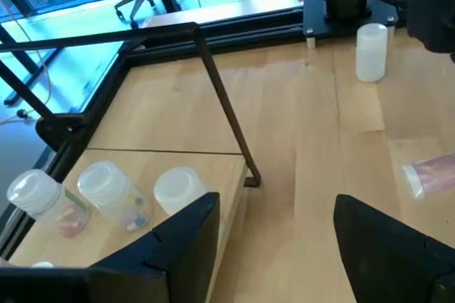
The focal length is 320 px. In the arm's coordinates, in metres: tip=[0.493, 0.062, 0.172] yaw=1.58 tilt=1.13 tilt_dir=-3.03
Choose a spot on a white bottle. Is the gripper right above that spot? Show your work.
White bottle: pixel (38, 194)
Spot straight below the gripper: below the image
Gap right in the image ≈ -0.201 m
Gap up in the image ≈ 0.093 m
Image right, in the arm's axes = (cos(yaw), sin(yaw)) = (cos(1.58), sin(1.58)) = (-0.009, 1.000)
Image up, in the arm's axes = (-sin(yaw), cos(yaw)) = (-1.000, -0.009)
Move = gap right × image right + gap up × image up = -0.201 × (-0.009, 1.000) + 0.093 × (-1.000, -0.009) = (-0.091, -0.202) m
Goal = tip + move = (0.493, 0.062) + (-0.091, -0.202) = (0.402, -0.140) m
Length of the move = √((-0.091)² + (-0.202)²) = 0.222 m
Lined up (within 0.02 m)? 0.222 ≥ 0.02, so no
